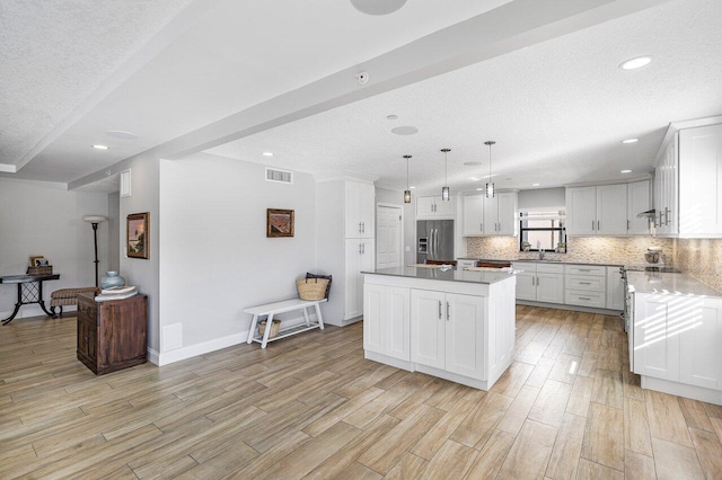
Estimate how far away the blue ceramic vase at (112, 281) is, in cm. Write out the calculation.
Opposite edges: (100, 282), (125, 282)
Physical size ≈ 29.4 cm
Size in pixels = 125 - 100 = 25 px
Focal length ≈ 350 px
Depth = focal length · physical size / size in pixels = 350 · 29.4 / 25 = 411.6 cm
